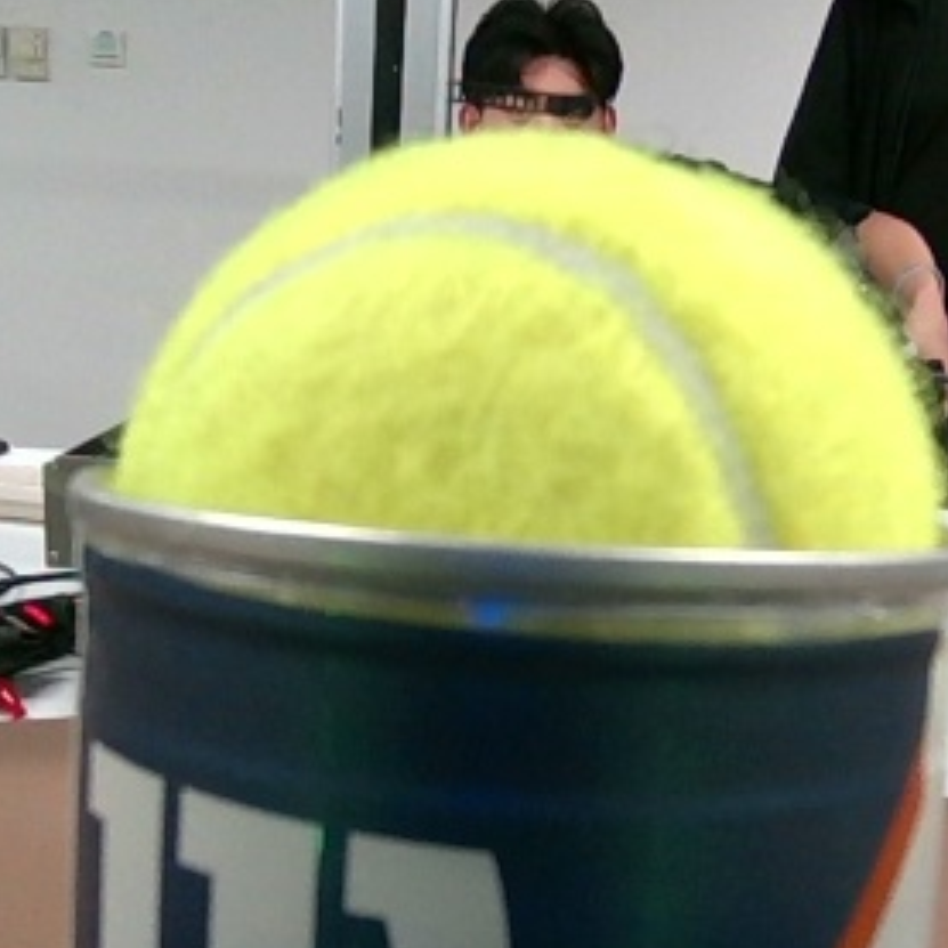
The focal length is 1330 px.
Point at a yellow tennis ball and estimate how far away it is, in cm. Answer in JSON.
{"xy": [545, 350], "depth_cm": 8.9}
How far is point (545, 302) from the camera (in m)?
0.090
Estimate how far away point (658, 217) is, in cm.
9.5
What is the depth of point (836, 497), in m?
0.092
